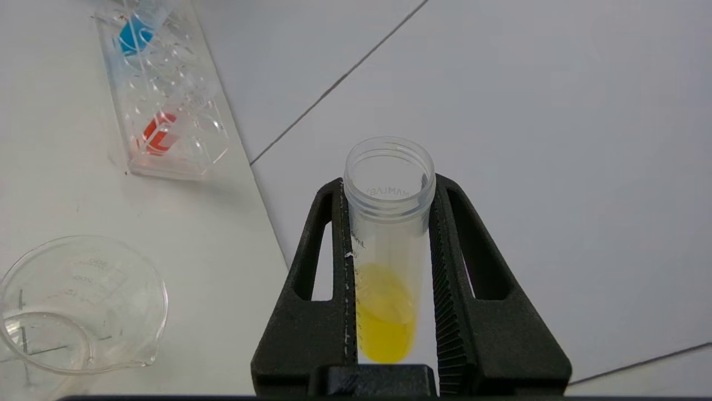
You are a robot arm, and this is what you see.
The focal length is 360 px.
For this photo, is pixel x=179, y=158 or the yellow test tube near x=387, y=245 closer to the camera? yellow test tube near x=387, y=245
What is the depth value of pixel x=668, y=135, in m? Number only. 0.280
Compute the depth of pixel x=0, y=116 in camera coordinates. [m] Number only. 0.311
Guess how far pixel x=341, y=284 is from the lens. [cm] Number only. 8.8
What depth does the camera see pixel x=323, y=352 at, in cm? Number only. 7.2
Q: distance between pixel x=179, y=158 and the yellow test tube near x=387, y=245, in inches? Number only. 13.8
